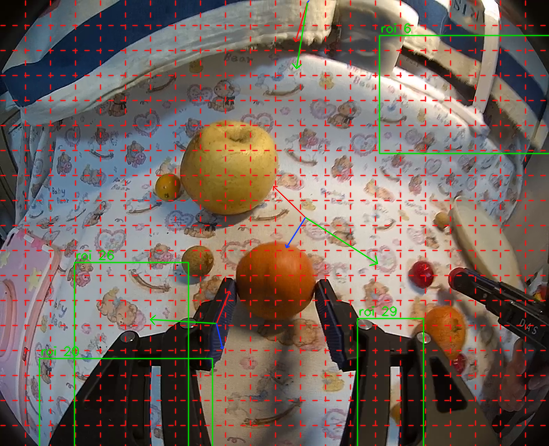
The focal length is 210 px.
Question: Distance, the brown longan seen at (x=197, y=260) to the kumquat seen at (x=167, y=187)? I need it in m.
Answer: 0.093

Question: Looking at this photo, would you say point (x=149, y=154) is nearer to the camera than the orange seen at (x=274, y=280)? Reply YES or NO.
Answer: NO

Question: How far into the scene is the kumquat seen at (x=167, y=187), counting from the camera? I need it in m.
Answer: 0.185

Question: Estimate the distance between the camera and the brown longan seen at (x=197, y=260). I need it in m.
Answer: 0.139

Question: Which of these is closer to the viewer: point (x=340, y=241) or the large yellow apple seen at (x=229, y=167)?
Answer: large yellow apple seen at (x=229, y=167)

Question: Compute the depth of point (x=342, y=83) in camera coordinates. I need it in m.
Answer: 0.171

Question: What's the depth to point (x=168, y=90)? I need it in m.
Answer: 0.169

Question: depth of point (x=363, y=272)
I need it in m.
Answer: 0.173

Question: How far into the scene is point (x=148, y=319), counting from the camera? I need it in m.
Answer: 0.122

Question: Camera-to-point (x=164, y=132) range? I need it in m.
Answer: 0.204

